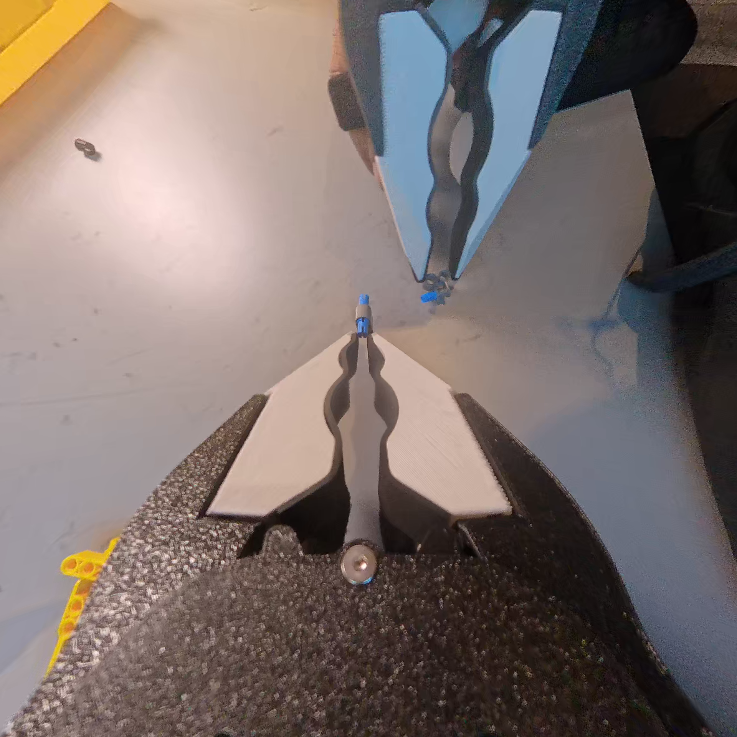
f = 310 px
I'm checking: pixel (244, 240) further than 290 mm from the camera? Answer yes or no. No
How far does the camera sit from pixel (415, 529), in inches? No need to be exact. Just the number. 3
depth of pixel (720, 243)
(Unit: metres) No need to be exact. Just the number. 0.15
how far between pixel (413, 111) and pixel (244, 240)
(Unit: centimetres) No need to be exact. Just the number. 12
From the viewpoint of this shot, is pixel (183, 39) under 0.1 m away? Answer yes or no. No
